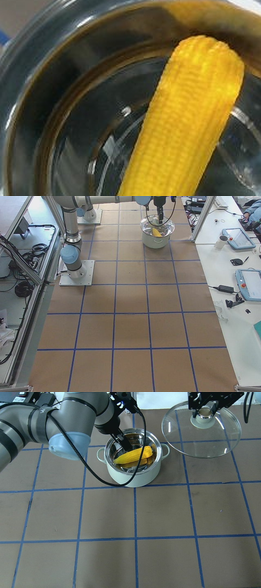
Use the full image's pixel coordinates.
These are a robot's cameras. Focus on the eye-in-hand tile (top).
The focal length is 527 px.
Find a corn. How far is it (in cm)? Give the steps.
Location: (172, 162)
Edge pixels: (130, 157), (199, 185)
Span in the image = √((199 − 130)² + (185 − 157)²) = 74 px
Real span ≈ 4.6 cm
Depth = focal length × real span / span in the image = 527 × 4.6 / 74 = 32.8 cm
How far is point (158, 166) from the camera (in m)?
0.322
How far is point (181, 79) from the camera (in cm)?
32.7
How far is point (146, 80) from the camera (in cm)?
37.0
